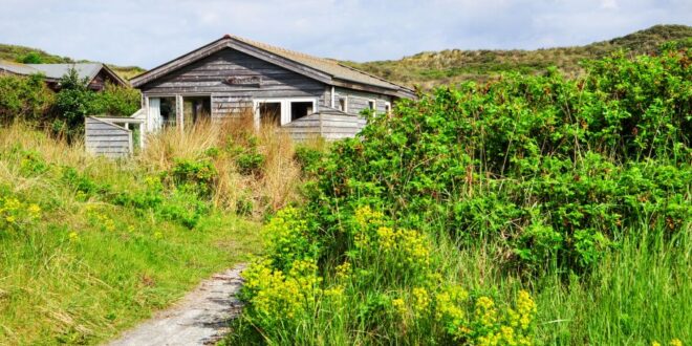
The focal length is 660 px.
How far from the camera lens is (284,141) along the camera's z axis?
11898mm

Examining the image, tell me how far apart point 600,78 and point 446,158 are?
1937mm

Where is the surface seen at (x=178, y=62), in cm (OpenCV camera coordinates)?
(-548, -363, 2150)

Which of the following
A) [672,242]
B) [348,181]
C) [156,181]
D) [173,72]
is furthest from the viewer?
[173,72]

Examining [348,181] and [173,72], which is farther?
[173,72]

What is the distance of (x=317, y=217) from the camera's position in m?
5.29

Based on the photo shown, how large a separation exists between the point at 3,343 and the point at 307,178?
646 centimetres

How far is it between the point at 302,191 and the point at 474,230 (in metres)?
5.41

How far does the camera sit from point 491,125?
5.48 m

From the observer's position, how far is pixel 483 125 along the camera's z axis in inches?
216

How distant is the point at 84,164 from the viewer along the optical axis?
1091 centimetres

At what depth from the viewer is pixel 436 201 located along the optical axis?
5047 millimetres

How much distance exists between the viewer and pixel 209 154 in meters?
11.2

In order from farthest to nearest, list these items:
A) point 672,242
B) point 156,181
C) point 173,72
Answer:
point 173,72 > point 156,181 > point 672,242

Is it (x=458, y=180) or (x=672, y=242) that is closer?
(x=672, y=242)

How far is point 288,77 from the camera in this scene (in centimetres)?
2053

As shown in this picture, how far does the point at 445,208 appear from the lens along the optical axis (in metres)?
4.98

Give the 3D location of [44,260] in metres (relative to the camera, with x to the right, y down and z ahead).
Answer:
(-2.70, 0.79, 5.88)

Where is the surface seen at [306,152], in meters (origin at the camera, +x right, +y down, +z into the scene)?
(-0.68, -0.35, 11.30)

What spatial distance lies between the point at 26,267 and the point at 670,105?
567cm

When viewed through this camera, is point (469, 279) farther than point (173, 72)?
No

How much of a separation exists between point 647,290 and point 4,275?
196 inches

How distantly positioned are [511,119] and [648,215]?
4.65 feet
